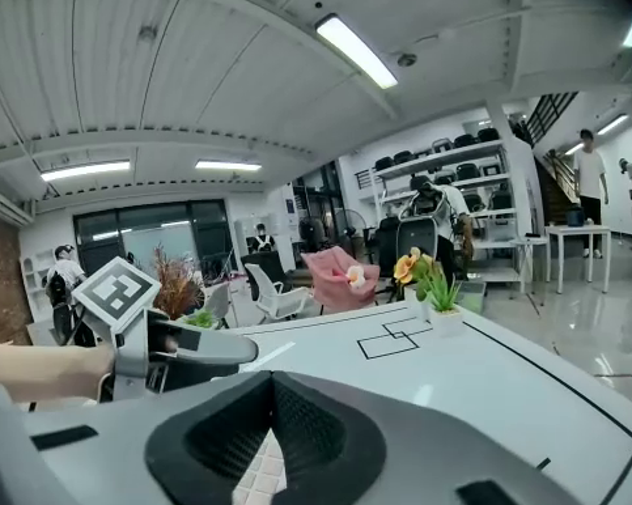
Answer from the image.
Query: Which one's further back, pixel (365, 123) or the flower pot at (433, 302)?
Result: It's pixel (365, 123).
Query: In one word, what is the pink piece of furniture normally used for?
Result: Sitting
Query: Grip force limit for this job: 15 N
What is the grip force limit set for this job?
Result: 15 N
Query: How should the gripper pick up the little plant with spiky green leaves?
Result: Gently, by its white pot
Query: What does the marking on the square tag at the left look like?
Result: It is a blocky, pixel-like pattern in dark grey and white.
